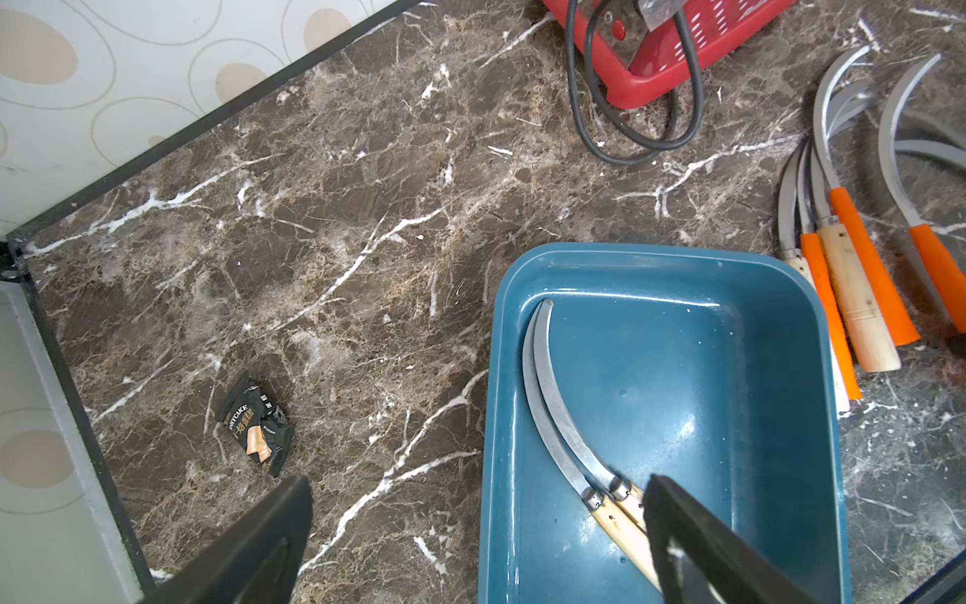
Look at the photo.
Give the lateral move that would center the gripper on the small black snack packet at (x=253, y=418).
(a) left by 19.9 centimeters (b) right by 19.9 centimeters
(a)
Is the small black snack packet at (x=253, y=418) beyond where the jaws end up after a 6.9 centimeters advance along their pointing direction?
(a) No (b) Yes
(b)
